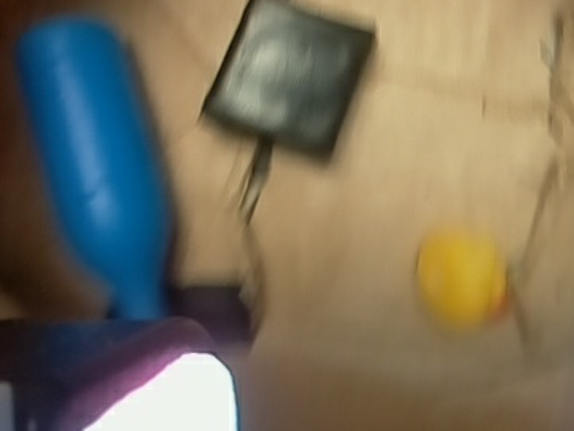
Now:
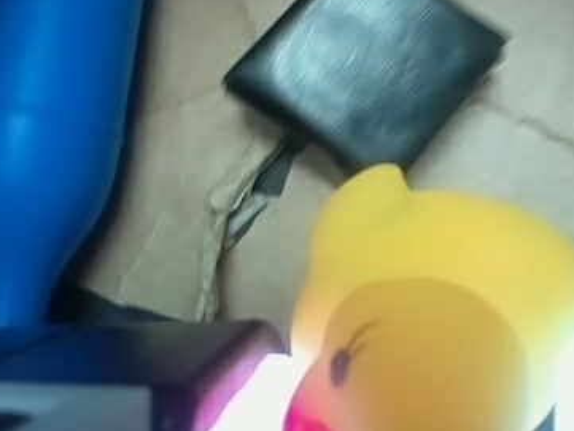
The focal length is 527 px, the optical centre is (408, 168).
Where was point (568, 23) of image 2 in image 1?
out of view
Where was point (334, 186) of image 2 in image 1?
[301, 164]
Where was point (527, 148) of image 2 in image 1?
[423, 99]
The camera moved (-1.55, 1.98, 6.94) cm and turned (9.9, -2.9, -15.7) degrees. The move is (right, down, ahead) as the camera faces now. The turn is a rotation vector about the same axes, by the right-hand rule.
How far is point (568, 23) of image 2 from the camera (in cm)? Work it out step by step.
In image 1: out of view, so can't triangulate
Estimated depth ≈ 16.6 cm
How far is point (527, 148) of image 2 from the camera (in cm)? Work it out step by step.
In image 1: (423, 99)
Lens distortion: small
Corrected for the turn = (423, 99) rotated by (-9.9, 2.9, 15.7) degrees = (455, 200)
Shift in x = 455 − 527 = -72 px
Pixels from centre = 455 − 408 = 47 px
Depth = (focal length × move right − pixels from centre × move ahead) / shift = (527 × (-1.55) − 47 × 6.94) / (-72) = (-816.85 − 326.18) / (-72) = -1143.03 / (-72) = 15.9 cm
